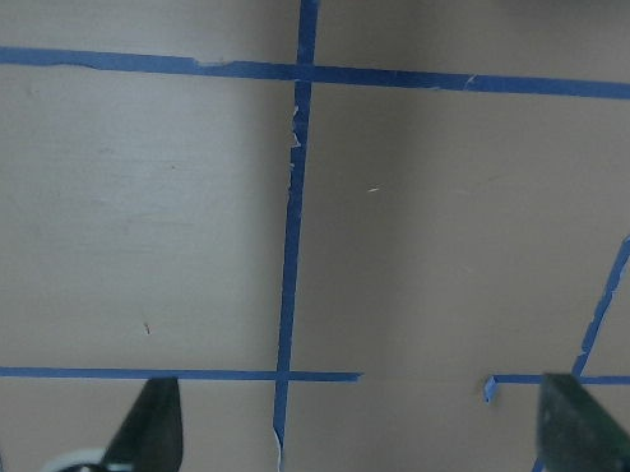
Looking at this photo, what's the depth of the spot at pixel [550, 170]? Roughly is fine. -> about 39 centimetres
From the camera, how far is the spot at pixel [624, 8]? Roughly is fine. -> about 34 centimetres
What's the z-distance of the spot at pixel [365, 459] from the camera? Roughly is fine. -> about 52 centimetres
